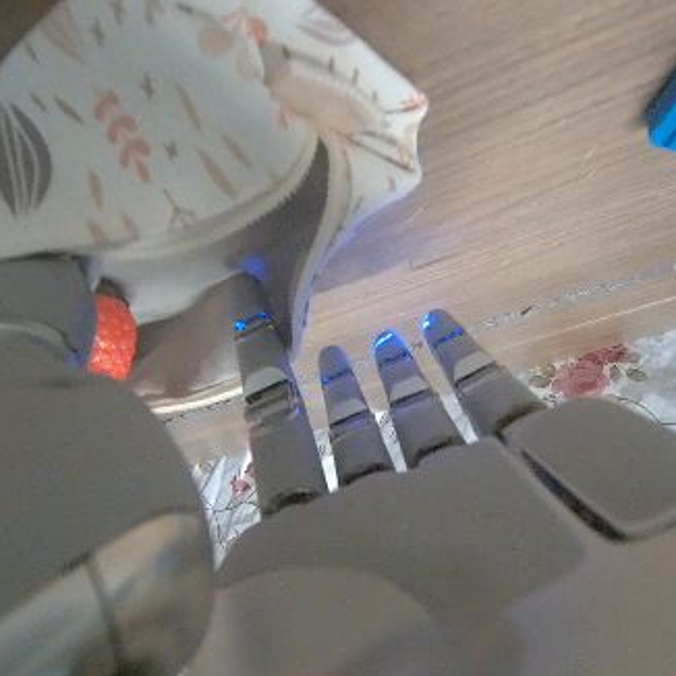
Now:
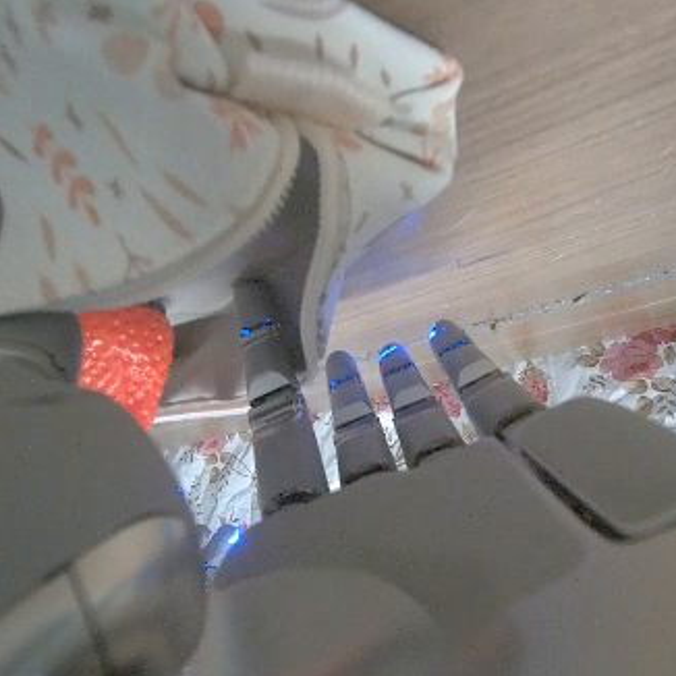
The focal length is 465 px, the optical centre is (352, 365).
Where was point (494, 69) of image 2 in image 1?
[430, 59]
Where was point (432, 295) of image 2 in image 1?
[388, 301]
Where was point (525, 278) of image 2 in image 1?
[475, 285]
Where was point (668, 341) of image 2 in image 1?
[612, 361]
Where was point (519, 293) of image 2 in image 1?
[471, 302]
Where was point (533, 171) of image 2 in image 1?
[474, 167]
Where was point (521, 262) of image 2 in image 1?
[470, 267]
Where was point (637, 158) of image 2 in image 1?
[564, 160]
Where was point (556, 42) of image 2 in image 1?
[484, 37]
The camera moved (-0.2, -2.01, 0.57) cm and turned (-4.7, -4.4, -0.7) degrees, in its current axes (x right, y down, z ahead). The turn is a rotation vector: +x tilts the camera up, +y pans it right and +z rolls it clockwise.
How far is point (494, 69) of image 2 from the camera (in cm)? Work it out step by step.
In image 1: (430, 59)
Lens distortion: small, but non-square pixels can throw off triangulation
Depth ≈ 10.8 cm
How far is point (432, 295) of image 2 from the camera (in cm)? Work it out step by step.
In image 1: (388, 301)
Lens distortion: small
Corrected for the turn = (388, 301) rotated by (4.7, 4.4, 0.7) degrees = (426, 261)
Disparity in y = 261 - 295 = -34 px
Pixels from centre = 261 - 365 = -104 px
Depth = (focal length × move down - pixels from centre × move ahead) / disparity = (465 × (-2.01) - (-104) × 0.57) / (-34) = (-934.65 - (-59.28)) / (-34) = -875.37 / (-34) = 25.7 cm
